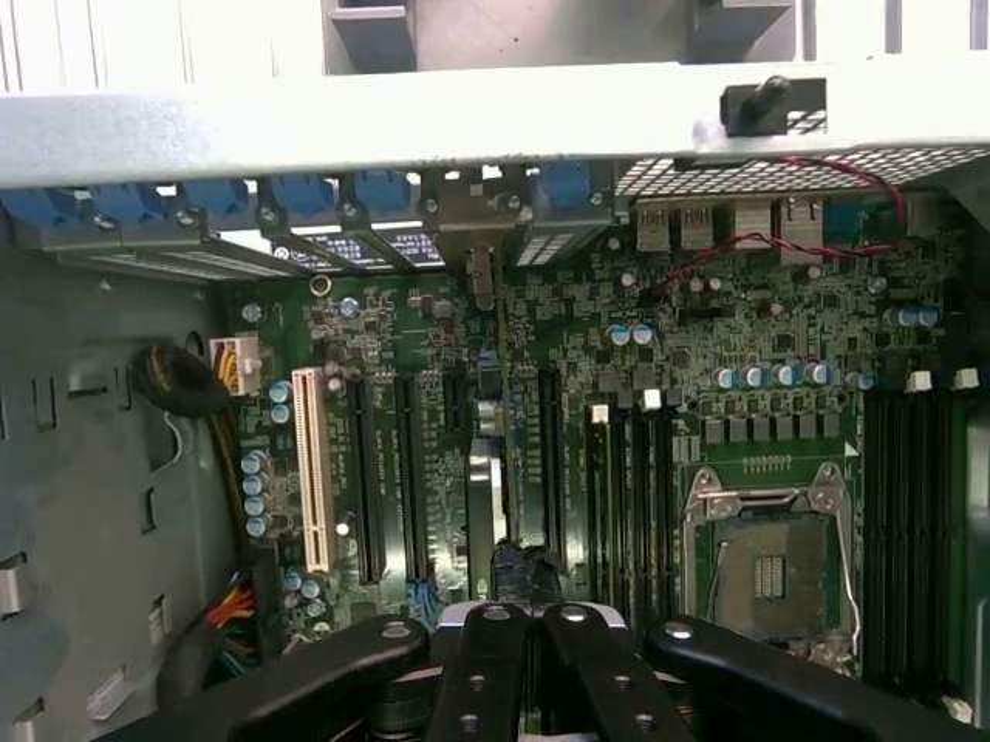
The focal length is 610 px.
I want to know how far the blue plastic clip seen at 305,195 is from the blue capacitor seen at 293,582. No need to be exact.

about 183 millimeters

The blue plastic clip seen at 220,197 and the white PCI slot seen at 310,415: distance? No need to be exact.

about 125 millimeters

